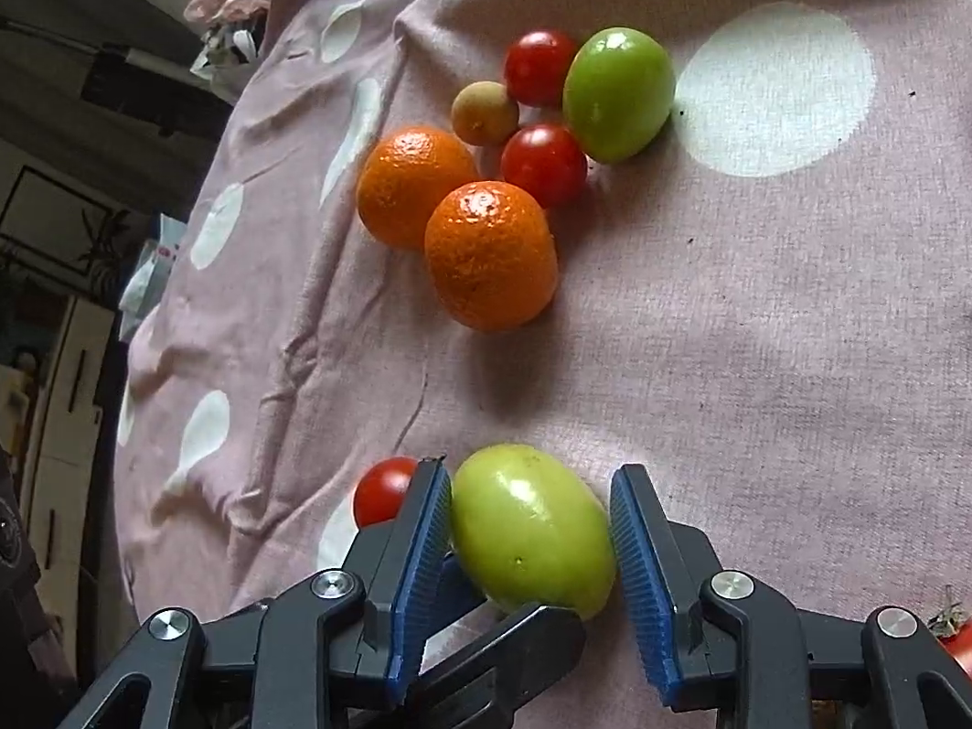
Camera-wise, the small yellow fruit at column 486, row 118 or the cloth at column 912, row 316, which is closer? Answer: the cloth
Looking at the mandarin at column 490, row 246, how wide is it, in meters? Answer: about 0.035 m
